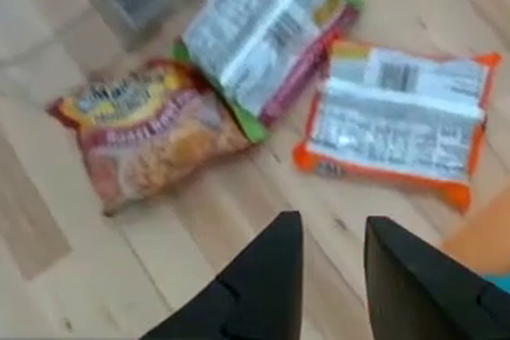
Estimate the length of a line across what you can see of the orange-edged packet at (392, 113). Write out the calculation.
Real size: about 13.1 cm
Edge pixels: (314, 97), (482, 132)
Size in the image = sqrt((482 - 314)^2 + (132 - 97)^2) = 172 px
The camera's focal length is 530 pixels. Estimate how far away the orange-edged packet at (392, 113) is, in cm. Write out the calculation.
Depth = focal length * real size / size in the image = 530 * 13.1 / 172 = 40.4 cm
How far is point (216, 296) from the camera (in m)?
0.070
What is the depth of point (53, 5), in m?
0.502
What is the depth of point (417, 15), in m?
0.456
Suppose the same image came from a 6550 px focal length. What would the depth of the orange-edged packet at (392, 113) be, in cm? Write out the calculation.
Depth = focal length * real size / size in the image = 6550 * 13.1 / 172 = 498.9 cm
